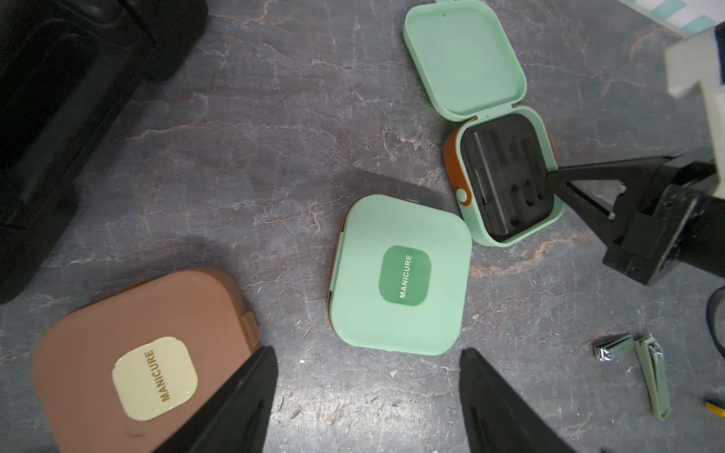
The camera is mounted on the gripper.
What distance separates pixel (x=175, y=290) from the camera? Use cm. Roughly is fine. approximately 16 cm
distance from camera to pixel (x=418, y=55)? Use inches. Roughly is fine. approximately 9 in
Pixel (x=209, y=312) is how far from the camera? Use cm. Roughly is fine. approximately 16 cm
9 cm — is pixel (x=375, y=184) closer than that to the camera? no
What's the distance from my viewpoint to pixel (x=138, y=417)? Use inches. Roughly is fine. approximately 6 in
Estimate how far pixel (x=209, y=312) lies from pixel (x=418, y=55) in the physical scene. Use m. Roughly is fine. approximately 0.25 m
